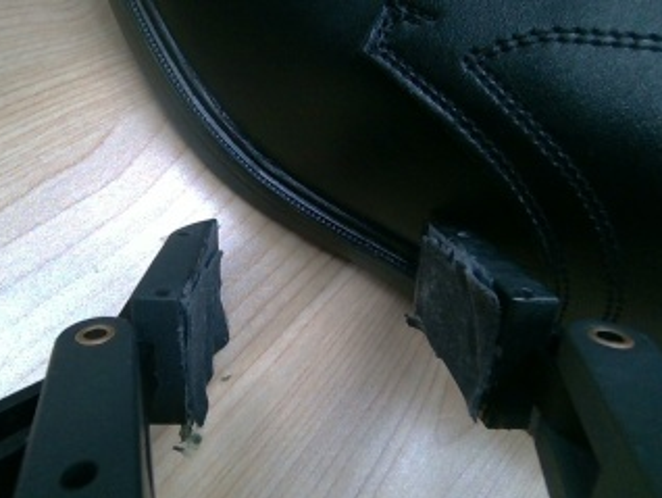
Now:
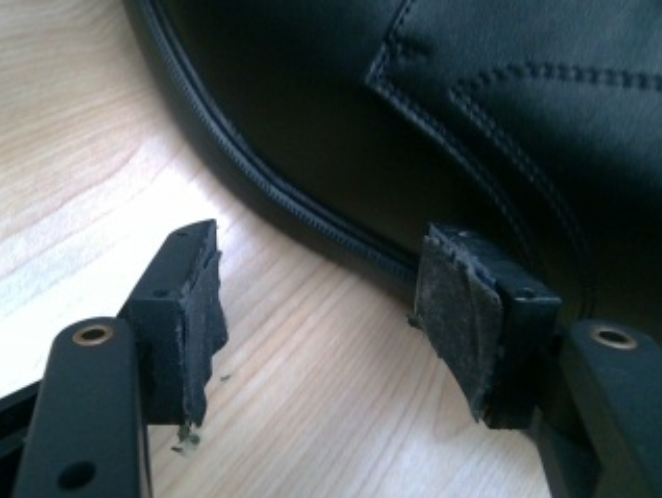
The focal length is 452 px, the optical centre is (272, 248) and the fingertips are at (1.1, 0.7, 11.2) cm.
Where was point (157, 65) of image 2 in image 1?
[133, 34]
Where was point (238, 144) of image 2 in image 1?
[223, 123]
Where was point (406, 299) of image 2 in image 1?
[407, 292]
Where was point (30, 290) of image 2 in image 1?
out of view
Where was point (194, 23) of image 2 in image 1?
out of view
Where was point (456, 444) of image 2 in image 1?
[459, 448]
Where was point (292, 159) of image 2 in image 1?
[282, 140]
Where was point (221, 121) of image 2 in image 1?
[204, 98]
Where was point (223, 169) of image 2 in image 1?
[208, 152]
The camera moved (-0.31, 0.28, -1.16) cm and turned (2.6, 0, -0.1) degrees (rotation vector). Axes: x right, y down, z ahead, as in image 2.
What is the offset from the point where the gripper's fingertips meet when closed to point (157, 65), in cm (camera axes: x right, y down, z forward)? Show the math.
Match in image 1: (133, 34)
Lens distortion: small
Without the rotation = (133, 34) rotated by (-2.6, 0, 0.1) degrees = (136, 58)
Disparity in x = 136 - 157 = -21 px
Pixels from centre = 136 - 272 = -136 px
Depth = (focal length · move right - pixels from centre · move ahead) / disparity = (452 · (-0.31) - (-136) · (-1.16)) / (-21) = (-140.12 - 157.76) / (-21) = -297.88 / (-21) = 14.2 cm
Right of the camera = (x - centre x) · depth / focal length = (157 - 272) · 14.2 / 452 = -3.6 cm
Down from the camera = (y - centre y) · depth / focal length = (65 - 248) · 14.2 / 452 = -5.7 cm
From the fingertips = (right, down, depth) - fingertips = (-3.6, -5.7, 14.2) - (1.1, 0.7, 11.2) = (-4.7, -6.4, 3.0) cm
Is that point where the fingertips would close? no
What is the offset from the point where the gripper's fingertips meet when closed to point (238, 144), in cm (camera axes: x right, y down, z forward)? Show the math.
Match in image 1: (223, 123)
Lens distortion: small
Without the rotation = (223, 123) rotated by (-2.6, 0, 0.1) degrees = (224, 145)
Disparity in x = 224 - 238 = -14 px
Pixels from centre = 224 - 272 = -48 px
Depth = (focal length · move right - pixels from centre · move ahead) / disparity = (452 · (-0.31) - (-48) · (-1.16)) / (-14) = (-140.12 - 55.68) / (-14) = -195.8 / (-14) = 14.0 cm
Right of the camera = (x - centre x) · depth / focal length = (238 - 272) · 14.0 / 452 = -1.1 cm
Down from the camera = (y - centre y) · depth / focal length = (144 - 248) · 14.0 / 452 = -3.2 cm
From the fingertips = (right, down, depth) - fingertips = (-1.1, -3.2, 14.0) - (1.1, 0.7, 11.2) = (-2.2, -3.9, 2.8) cm
Is that point where the fingertips would close? no
